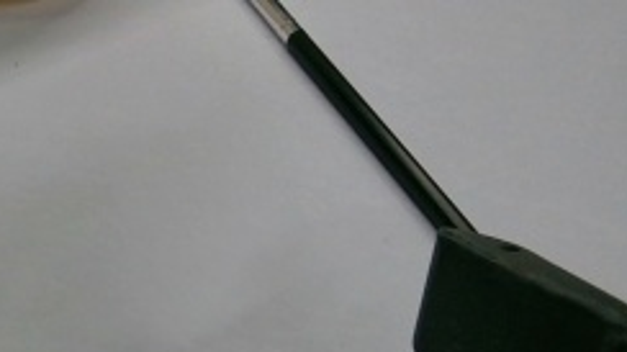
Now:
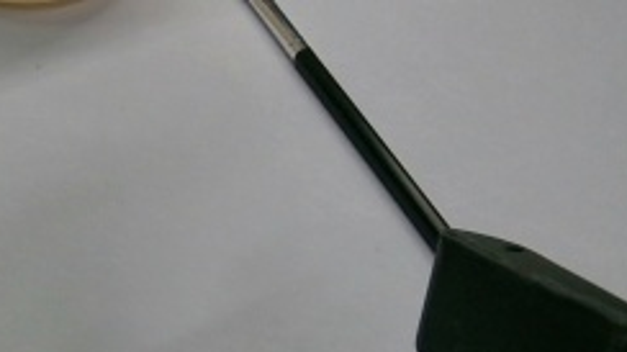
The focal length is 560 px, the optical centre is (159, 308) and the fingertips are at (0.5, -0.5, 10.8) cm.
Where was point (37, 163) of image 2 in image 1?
[21, 165]
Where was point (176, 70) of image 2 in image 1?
[161, 61]
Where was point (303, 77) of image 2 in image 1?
[297, 60]
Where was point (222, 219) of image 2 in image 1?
[218, 217]
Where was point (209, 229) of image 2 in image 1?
[205, 229]
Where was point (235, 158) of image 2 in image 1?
[229, 150]
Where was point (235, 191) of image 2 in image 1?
[231, 186]
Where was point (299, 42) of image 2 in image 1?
[291, 24]
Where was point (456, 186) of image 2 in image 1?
[464, 168]
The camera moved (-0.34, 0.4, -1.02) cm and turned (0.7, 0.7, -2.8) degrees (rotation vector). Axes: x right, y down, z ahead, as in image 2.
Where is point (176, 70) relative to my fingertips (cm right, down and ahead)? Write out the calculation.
In image 1: (161, 61)
Lens distortion: small, but the shift is too small to rely on once the turn is undone
Estimated depth ≈ 20.3 cm
Right of the camera = (x − centre x) × depth / focal length = (176 − 159) × 20.3 / 560 = 0.6 cm
Down from the camera = (y − centre y) × depth / focal length = (70 − 308) × 20.3 / 560 = -8.6 cm
From the fingertips = (right, down, depth) − fingertips = (0.6, -8.6, 20.3) − (0.5, -0.5, 10.8) = (0.1, -8.1, 9.5) cm
Would closing now pinch that exact spot? no
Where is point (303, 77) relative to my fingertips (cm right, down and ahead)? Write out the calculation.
In image 1: (297, 60)
Lens distortion: small
Corrected for the turn = (297, 60) rotated by (-0.7, -0.7, 2.8) degrees = (301, 76)
Shift in x = 301 − 303 = -2 px, too small to triangulate
Estimated depth ≈ 20.8 cm
Right of the camera = (x − centre x) × depth / focal length = (303 − 159) × 20.8 / 560 = 5.3 cm
Down from the camera = (y − centre y) × depth / focal length = (77 − 308) × 20.8 / 560 = -8.6 cm
From the fingertips = (right, down, depth) − fingertips = (5.3, -8.6, 20.8) − (0.5, -0.5, 10.8) = (4.8, -8.1, 10.0) cm
Would closing now pinch that exact spot? no
